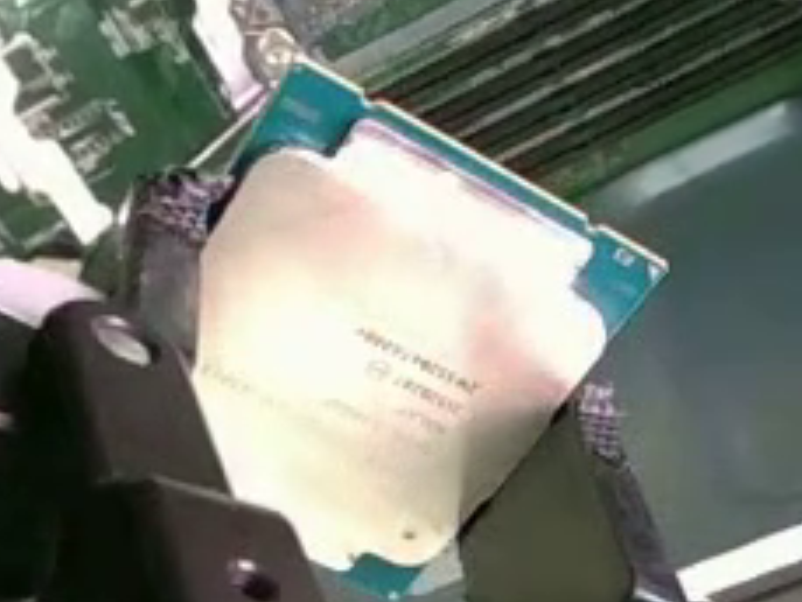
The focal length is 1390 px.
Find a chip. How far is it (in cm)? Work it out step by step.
Position in the image: (411, 365)
Opposite edges: (208, 242), (533, 436)
Size in pixels = √((533 − 208)² + (436 − 242)²) = 378 px
True size ≈ 4.2 cm
Depth = focal length × true size ÷ size in pixels = 1390 × 4.2 ÷ 378 = 15.4 cm
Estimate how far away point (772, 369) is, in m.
0.257
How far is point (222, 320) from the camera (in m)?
0.145
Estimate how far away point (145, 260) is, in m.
0.134
